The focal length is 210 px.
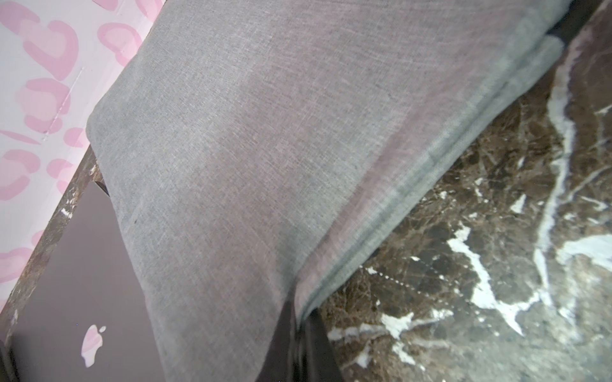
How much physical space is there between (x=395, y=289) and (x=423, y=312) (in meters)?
0.02

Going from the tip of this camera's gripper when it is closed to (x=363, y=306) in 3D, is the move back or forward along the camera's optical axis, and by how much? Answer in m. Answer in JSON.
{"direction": "forward", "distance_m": 0.039}

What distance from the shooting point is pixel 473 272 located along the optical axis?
0.384ft

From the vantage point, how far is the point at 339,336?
135 mm

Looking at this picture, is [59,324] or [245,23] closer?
[245,23]

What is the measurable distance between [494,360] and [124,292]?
269 millimetres

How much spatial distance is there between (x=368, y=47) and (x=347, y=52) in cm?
1.0

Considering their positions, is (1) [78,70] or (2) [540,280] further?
(1) [78,70]

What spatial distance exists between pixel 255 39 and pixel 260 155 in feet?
0.28

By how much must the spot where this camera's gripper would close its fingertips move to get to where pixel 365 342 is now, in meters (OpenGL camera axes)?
(0.040, -0.036, -0.034)

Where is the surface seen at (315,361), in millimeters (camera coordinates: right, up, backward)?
(5, -47, -62)

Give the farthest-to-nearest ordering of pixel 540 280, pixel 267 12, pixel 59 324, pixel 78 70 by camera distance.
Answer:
pixel 78 70 > pixel 59 324 > pixel 267 12 > pixel 540 280

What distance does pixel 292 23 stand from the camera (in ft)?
0.46

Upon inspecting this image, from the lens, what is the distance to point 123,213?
0.619 feet

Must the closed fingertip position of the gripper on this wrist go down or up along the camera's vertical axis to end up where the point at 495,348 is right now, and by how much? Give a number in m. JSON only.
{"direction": "down", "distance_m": 0.024}

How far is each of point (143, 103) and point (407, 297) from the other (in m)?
0.27

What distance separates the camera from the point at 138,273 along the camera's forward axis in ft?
0.55

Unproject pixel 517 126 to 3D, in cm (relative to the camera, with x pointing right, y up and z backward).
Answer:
(12.7, 3.5, -12.4)

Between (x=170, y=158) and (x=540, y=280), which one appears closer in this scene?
(x=540, y=280)

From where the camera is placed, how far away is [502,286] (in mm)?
111

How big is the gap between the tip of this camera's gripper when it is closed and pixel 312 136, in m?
0.08

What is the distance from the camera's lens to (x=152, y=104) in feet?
0.66

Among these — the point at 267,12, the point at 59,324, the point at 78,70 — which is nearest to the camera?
the point at 267,12

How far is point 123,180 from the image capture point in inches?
7.73

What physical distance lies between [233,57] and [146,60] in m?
0.15

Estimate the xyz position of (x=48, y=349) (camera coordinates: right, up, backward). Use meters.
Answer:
(-0.273, -0.163, -0.232)

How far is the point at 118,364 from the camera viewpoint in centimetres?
18.3
